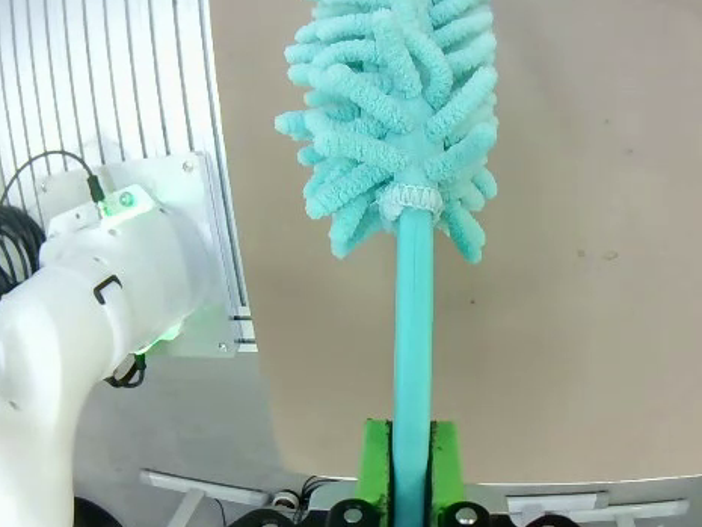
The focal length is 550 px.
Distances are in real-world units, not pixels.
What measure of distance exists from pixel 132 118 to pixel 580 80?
448 millimetres

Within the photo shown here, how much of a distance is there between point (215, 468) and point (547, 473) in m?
1.324

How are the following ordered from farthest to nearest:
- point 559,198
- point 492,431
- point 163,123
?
1. point 163,123
2. point 492,431
3. point 559,198

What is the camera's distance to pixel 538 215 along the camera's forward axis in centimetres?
37.0

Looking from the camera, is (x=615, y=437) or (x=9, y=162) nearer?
(x=615, y=437)

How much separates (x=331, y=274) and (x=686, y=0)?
13.02 inches

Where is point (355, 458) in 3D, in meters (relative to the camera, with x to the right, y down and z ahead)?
(0.004, 0.183, 0.496)

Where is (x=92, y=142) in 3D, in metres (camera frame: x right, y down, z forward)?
(-0.292, -0.139, 0.570)

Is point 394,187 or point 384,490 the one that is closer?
point 384,490

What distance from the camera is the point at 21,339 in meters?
0.333

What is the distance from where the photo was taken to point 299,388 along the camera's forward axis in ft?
1.586

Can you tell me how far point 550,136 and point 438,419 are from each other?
0.248m

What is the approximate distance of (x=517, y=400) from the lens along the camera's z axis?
16.76 inches

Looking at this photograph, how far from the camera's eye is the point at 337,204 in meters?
0.168

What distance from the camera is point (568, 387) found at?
0.409m

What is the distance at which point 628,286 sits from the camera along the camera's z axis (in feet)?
1.204

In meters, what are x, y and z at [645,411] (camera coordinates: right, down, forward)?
(0.241, 0.119, 0.396)

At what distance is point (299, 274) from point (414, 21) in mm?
299

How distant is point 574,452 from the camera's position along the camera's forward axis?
42.8 cm

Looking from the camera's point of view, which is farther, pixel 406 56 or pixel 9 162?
pixel 9 162

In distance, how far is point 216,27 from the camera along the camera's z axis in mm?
385

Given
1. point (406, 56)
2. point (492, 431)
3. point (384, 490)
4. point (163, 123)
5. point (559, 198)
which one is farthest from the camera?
point (163, 123)

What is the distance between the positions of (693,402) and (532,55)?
0.987ft
